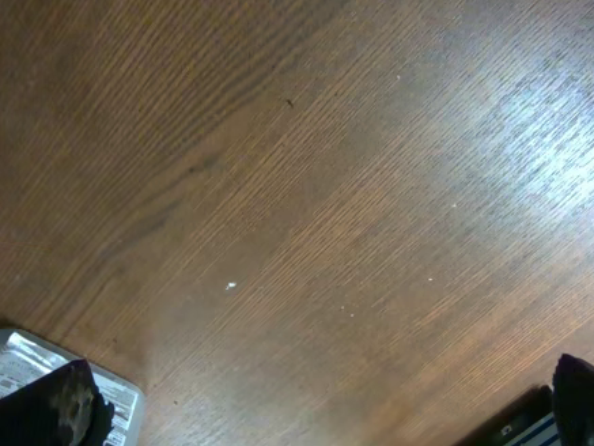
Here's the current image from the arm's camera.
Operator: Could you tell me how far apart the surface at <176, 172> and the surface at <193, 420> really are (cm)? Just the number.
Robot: 20.3
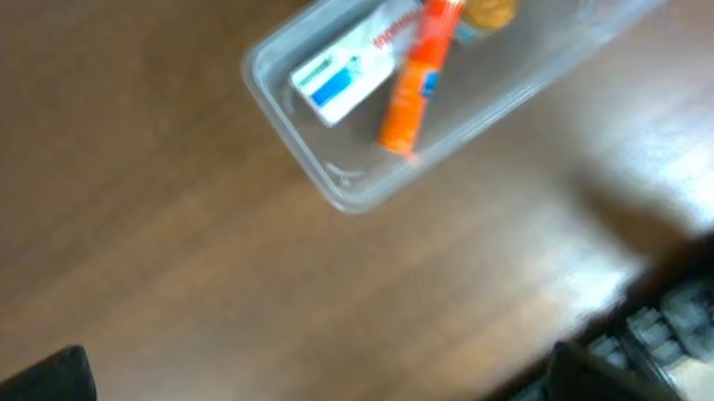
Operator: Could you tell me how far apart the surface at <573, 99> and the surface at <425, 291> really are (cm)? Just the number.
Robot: 22.2
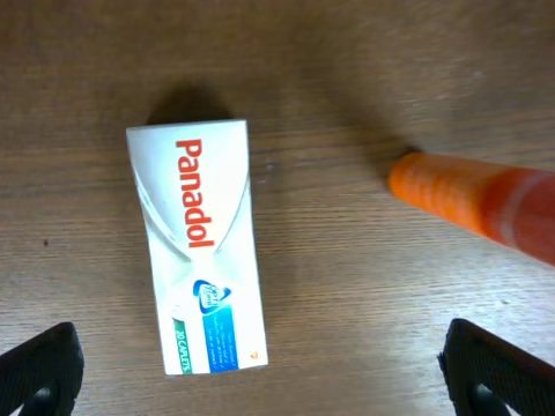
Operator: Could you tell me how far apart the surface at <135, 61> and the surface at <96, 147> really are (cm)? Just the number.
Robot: 4.5
